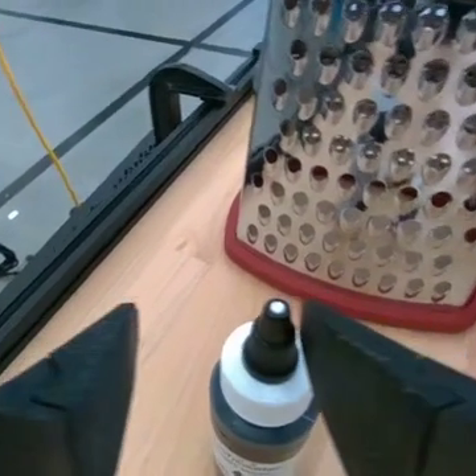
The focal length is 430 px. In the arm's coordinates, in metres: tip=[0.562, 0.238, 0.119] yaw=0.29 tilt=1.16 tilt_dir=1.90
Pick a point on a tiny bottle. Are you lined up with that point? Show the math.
Tiny bottle: pixel (265, 388)
Where the gripper would land if it went straight down: (217, 359)
Offset right in the picture: about 0.013 m
Offset up in the picture: about -0.010 m
Picture right, in the arm's axes = (cos(yaw), sin(yaw)) = (cos(0.29), sin(0.29)) = (0.958, 0.286)
Picture up, in the arm's axes = (-sin(yaw), cos(yaw)) = (-0.286, 0.958)
Move = offset right * picture right + offset up * picture up = 0.013 * (0.958, 0.286) + (-0.010) * (-0.286, 0.958) = (0.015, -0.006) m
New position = tip + move = (0.562, 0.238) + (0.015, -0.006) = (0.577, 0.232) m
Length of the move = sqrt(0.015^2 + (-0.006)^2) = 0.016 m
Lined up (within 0.02 m)? 0.016 < 0.02, so yes
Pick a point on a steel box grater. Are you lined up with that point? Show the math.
Steel box grater: pixel (385, 147)
Where the gripper would land if it went straight down: (217, 359)
Offset right in the picture: about 0.075 m
Offset up in the picture: about 0.087 m
Picture right, in the arm's axes = (cos(yaw), sin(yaw)) = (cos(0.29), sin(0.29)) = (0.958, 0.286)
Picture up, in the arm's axes = (-sin(yaw), cos(yaw)) = (-0.286, 0.958)
Move = offset right * picture right + offset up * picture up = 0.075 * (0.958, 0.286) + 0.087 * (-0.286, 0.958) = (0.047, 0.105) m
New position = tip + move = (0.562, 0.238) + (0.047, 0.105) = (0.609, 0.343) m
Length of the move = sqrt(0.047^2 + 0.105^2) = 0.115 m
Lined up (within 0.02 m)? 0.115 >= 0.02, so no
